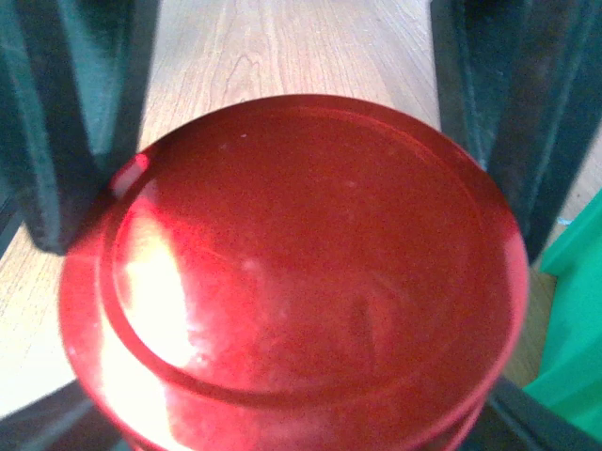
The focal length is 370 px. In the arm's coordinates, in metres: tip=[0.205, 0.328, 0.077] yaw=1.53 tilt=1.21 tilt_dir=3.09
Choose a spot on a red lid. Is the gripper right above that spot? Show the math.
Red lid: pixel (297, 277)
Going straight down, the gripper lands at: (305, 355)
Error right in the picture ~ -0.004 m
Error up in the picture ~ -0.012 m (measured parallel to the ground, though from here the point appears above the landing spot)
Picture right, in the arm's axes = (cos(yaw), sin(yaw)) = (cos(1.53), sin(1.53)) = (0.041, 0.999)
Picture up, in the arm's axes = (-sin(yaw), cos(yaw)) = (-0.999, 0.041)
Move = error right * picture right + error up * picture up = -0.004 * (0.041, 0.999) + (-0.012) * (-0.999, 0.041) = (0.012, -0.004) m
Target = tip + move = (0.205, 0.328) + (0.012, -0.004) = (0.217, 0.324) m
Distance to move = sqrt(0.012**2 + (-0.004)**2) = 0.013 m
Lined up (within 0.02 m)? 0.013 < 0.02, so yes
